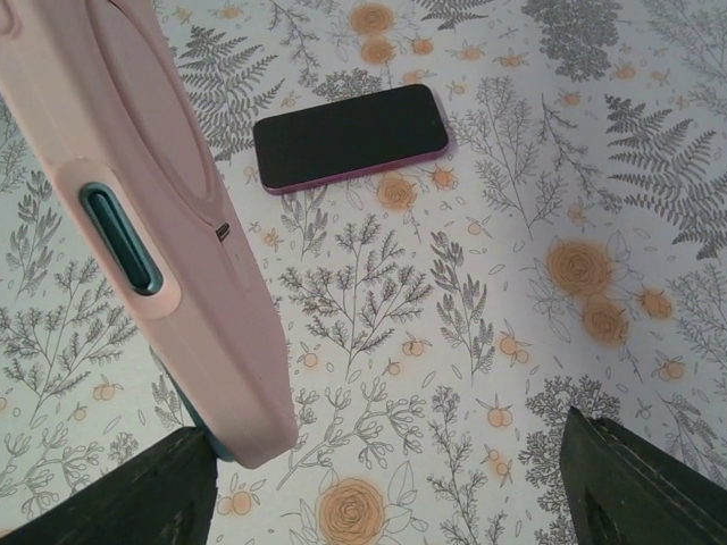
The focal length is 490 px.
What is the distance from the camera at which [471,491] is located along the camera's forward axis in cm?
28.3

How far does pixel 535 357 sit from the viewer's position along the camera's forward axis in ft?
1.022

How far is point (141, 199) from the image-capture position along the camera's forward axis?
0.270ft

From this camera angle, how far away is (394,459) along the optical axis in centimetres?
29.4

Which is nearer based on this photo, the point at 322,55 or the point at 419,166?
the point at 419,166

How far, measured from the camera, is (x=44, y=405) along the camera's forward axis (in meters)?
0.324

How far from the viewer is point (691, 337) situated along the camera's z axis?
30.9 centimetres

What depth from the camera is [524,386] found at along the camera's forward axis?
30.5 cm

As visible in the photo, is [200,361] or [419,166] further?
[419,166]

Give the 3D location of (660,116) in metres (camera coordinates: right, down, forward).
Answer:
(0.240, -0.126, 0.380)

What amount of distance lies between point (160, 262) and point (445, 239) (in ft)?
0.934

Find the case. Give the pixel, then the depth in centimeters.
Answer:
(151, 193), 8.6 centimeters

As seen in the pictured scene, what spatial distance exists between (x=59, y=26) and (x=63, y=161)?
0.064ft

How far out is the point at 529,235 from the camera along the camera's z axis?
1.137 ft

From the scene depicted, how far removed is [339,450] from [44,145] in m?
0.260

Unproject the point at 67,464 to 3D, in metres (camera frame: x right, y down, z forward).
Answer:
(-0.182, 0.119, 0.307)

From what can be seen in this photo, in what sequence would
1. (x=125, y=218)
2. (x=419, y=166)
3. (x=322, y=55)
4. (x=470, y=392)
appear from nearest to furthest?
(x=125, y=218), (x=470, y=392), (x=419, y=166), (x=322, y=55)

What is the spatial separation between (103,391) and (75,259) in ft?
0.342
